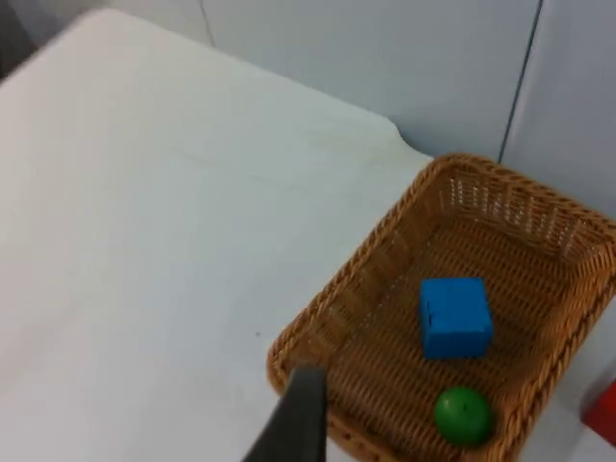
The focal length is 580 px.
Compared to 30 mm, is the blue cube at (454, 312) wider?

Yes

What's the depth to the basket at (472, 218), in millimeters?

588

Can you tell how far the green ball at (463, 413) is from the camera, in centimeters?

44.4

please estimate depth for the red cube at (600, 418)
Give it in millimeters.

454

